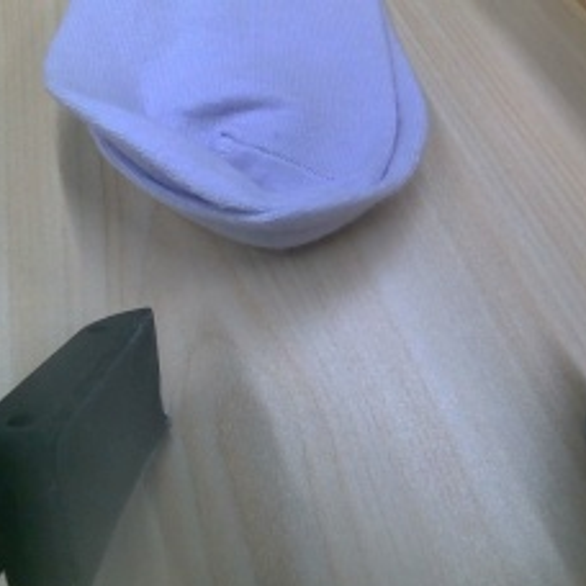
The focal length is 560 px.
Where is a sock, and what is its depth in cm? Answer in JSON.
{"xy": [248, 104], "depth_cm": 12.6}
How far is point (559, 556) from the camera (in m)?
0.090
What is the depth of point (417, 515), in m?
0.094
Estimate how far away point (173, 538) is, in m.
0.093
